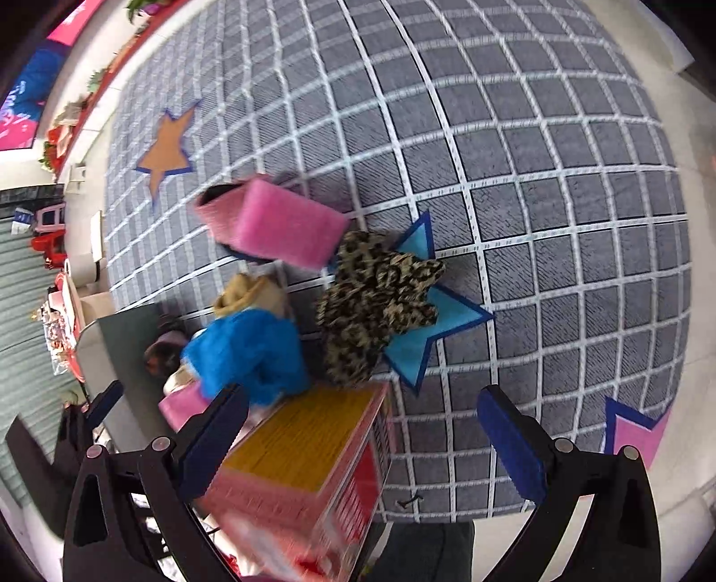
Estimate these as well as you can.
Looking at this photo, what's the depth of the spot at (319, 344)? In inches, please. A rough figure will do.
9in
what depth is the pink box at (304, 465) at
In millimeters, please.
126mm
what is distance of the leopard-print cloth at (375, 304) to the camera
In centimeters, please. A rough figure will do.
18cm
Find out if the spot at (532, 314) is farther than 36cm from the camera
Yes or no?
no
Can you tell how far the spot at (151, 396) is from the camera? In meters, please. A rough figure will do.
0.25m
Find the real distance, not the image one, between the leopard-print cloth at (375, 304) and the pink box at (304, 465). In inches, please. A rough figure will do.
4in
